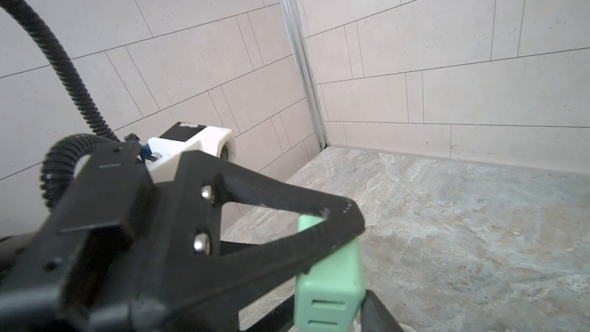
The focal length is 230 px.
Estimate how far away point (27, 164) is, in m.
0.403
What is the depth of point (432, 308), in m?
0.311
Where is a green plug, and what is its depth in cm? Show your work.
Pixel: (329, 295)
Opposite edges: (296, 283), (365, 287)
Size in pixels = √((365 - 296)² + (287 - 283)²) = 69 px
Real size ≈ 2.7 cm
Distance from the camera = focal length · real size / size in pixels = 230 · 2.7 / 69 = 9.0 cm
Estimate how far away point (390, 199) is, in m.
0.506
